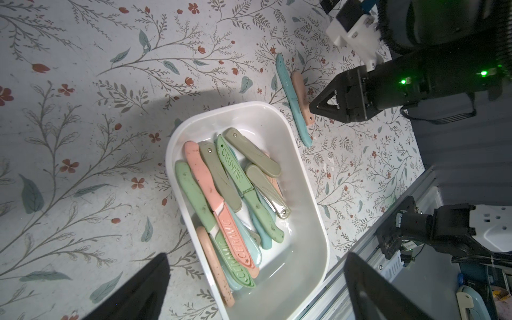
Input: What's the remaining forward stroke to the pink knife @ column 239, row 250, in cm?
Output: Around 8.8 cm
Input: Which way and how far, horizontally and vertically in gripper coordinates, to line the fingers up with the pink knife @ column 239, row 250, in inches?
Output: Left: 0.8 in / down: 4.2 in
